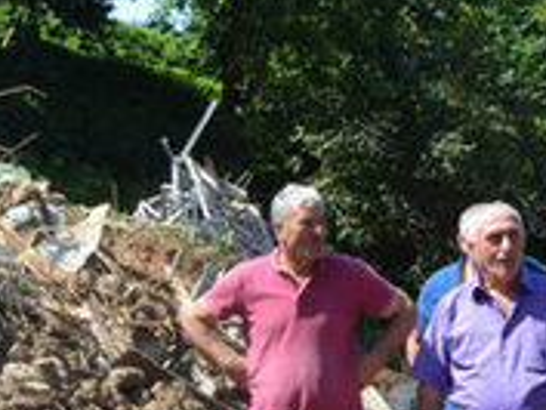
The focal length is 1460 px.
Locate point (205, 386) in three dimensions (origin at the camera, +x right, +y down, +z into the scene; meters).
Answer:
(-0.38, 1.03, 8.19)

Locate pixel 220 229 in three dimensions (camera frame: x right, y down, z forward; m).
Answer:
(-0.42, 0.19, 11.54)

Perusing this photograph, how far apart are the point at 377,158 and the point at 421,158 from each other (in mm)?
605

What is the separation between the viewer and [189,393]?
7.81m

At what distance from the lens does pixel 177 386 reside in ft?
25.4

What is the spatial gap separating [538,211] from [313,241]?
1811cm

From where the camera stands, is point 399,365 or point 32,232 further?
point 399,365

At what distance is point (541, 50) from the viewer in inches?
1400

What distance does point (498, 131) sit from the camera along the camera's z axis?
21.5 meters

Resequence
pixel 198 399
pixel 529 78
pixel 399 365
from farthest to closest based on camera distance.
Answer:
pixel 529 78, pixel 399 365, pixel 198 399

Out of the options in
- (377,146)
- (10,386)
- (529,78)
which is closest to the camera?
(10,386)

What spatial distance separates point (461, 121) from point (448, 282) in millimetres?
15548

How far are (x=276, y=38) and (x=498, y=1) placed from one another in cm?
1630

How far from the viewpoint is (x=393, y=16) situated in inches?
838

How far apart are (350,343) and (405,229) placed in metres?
16.4

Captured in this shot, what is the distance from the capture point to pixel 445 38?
22.0 metres

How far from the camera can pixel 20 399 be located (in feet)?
20.4

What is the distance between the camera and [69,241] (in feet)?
29.4

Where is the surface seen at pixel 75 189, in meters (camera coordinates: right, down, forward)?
(-2.41, -0.19, 17.70)

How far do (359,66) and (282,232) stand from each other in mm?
16426

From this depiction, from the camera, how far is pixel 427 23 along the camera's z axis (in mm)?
22119

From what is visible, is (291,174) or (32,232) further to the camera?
(291,174)

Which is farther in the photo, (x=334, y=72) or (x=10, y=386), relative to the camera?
(x=334, y=72)
